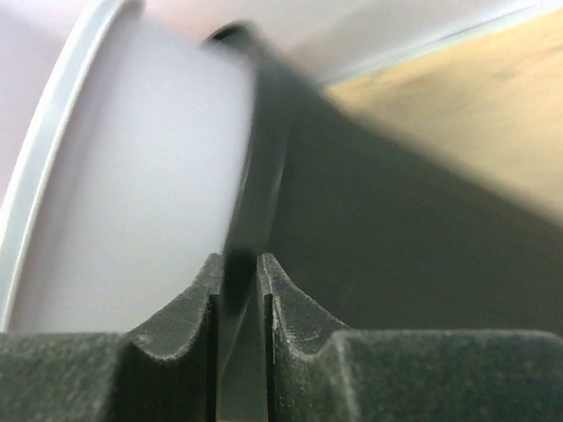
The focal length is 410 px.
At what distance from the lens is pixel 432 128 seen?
536 millimetres

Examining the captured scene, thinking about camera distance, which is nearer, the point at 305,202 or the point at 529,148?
the point at 305,202

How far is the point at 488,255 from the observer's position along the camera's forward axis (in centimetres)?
23.0

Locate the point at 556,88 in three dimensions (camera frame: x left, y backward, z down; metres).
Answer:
(-0.285, -0.446, -0.127)

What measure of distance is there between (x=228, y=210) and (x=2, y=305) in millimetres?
78

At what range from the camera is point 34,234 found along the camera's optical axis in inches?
4.48

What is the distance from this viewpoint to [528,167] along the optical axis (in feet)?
1.441

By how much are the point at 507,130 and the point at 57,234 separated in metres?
0.479

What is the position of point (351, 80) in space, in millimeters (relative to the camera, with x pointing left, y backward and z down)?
(-112, -677, -211)

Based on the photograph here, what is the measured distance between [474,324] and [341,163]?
0.384 feet

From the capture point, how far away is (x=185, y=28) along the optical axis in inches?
27.46

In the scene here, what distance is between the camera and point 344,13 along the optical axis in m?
0.604

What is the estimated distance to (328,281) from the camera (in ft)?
0.580

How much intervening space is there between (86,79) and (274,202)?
79 mm

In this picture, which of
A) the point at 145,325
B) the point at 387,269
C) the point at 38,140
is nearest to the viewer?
the point at 145,325

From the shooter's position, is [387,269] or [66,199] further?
[387,269]

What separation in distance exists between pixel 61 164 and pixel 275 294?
76 millimetres

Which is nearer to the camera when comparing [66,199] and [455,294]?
[66,199]

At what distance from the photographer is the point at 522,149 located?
0.449 m

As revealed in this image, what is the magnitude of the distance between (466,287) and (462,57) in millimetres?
419

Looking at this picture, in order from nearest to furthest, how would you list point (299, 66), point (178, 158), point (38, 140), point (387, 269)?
point (38, 140)
point (178, 158)
point (387, 269)
point (299, 66)

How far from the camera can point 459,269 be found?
218 mm

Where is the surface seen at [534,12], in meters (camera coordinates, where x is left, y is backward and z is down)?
(-0.289, -0.492, -0.227)
